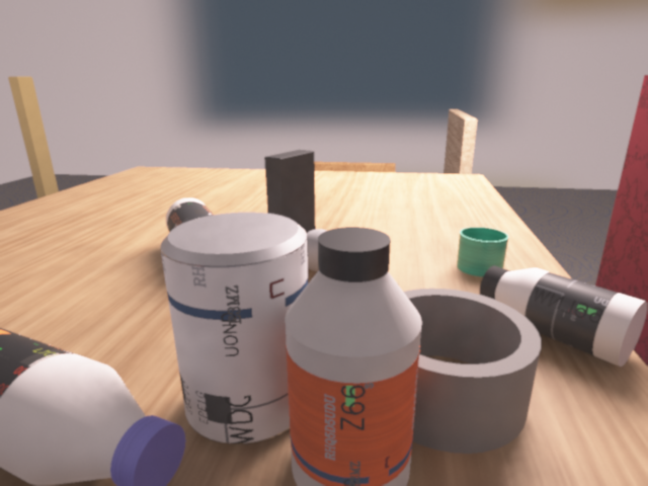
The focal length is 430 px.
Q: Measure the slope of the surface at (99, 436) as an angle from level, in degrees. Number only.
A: 44
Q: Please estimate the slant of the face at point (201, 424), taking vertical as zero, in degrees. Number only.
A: 0
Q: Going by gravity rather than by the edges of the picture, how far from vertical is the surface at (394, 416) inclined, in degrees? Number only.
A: 0
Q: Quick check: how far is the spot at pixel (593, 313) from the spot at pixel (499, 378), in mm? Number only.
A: 120
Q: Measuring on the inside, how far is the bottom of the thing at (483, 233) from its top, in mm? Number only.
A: 33
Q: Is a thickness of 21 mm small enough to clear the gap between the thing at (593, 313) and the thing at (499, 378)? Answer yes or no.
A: Yes
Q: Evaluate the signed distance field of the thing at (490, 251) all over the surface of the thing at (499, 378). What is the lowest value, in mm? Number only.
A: 138
